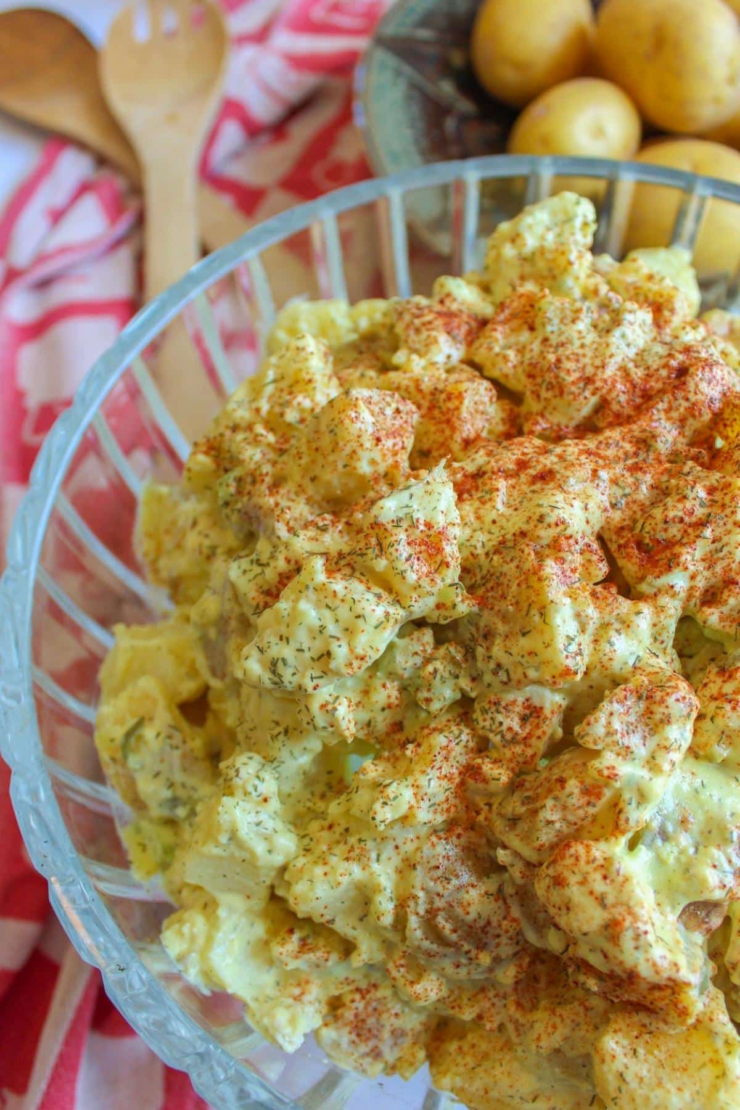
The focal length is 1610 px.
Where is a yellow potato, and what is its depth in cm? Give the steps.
Location: (578, 121)
Endpoints: (512, 129), (639, 116)
Size in pixels = sqrt((639 - 512)^2 + (129 - 116)^2) = 128 px
True size: about 5.4 cm
Distance = focal length * true size / size in pixels = 1610 * 5.4 / 128 = 67.9 cm
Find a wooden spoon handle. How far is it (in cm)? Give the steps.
Location: (169, 222)
Endpoints: (164, 288), (173, 151)
Size in pixels = sqrt((173 - 164)^2 + (288 - 151)^2) = 137 px
True size: about 6.0 cm
Distance = focal length * true size / size in pixels = 1610 * 6.0 / 137 = 70.5 cm
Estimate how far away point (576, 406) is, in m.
0.514
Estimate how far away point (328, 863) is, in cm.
48.4
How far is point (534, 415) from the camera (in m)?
0.521
